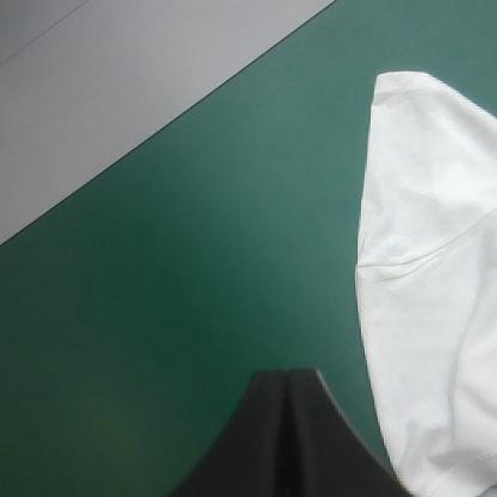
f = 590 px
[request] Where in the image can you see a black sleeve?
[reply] Not found
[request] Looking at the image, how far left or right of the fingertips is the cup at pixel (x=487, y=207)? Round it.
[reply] Not in the image
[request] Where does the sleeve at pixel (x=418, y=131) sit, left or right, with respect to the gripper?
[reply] Right
